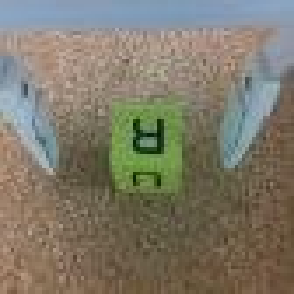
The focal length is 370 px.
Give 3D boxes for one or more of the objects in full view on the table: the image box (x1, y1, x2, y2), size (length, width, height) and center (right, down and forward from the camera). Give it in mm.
green letter cube: [108, 105, 182, 192]; [34, 33, 43]; [0, 3, 195] mm

